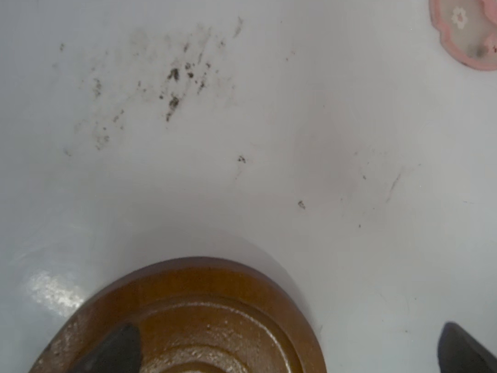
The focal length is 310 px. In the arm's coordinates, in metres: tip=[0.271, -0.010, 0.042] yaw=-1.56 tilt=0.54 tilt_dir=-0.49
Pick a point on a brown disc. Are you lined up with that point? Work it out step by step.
Brown disc: pixel (216, 329)
Where the gripper would land: (268, 310)
Offset right in the image ≈ -0.019 m
Offset up in the image ≈ -0.005 m
Image right, in the arm's axes = (cos(yaw), sin(yaw)) = (cos(-1.56), sin(-1.56)) = (0.011, -1.000)
Image up, in the arm's axes = (-sin(yaw), cos(yaw)) = (1.000, 0.011)
Move = offset right × image right + offset up × image up = -0.019 × (0.011, -1.000) + (-0.005) × (1.000, 0.011) = (-0.005, 0.019) m
New position = tip + move = (0.271, -0.010) + (-0.005, 0.019) = (0.266, 0.009) m
Distance to move = √((-0.005)² + 0.019²) = 0.01965 m
Lined up (within 0.02 m)? 0.01965 < 0.02, so yes
